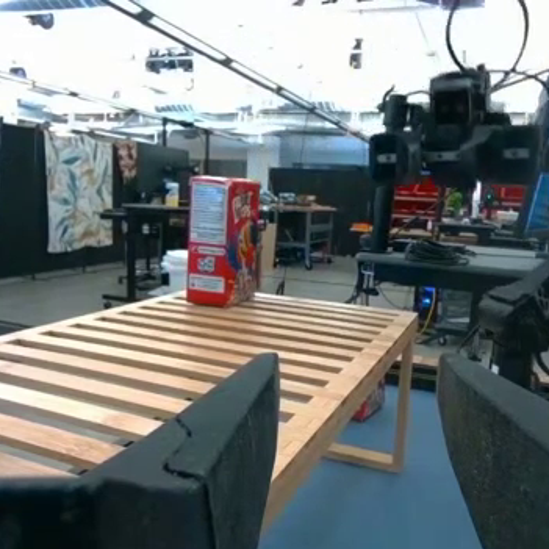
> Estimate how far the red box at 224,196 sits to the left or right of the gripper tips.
left by 9.2 centimetres
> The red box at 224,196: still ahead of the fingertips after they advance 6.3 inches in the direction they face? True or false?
true
